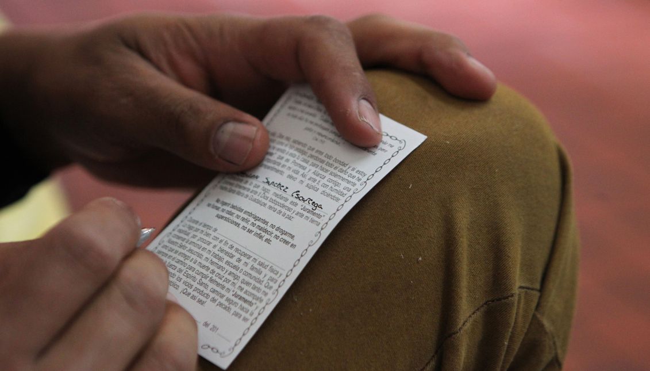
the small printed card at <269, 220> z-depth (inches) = 14
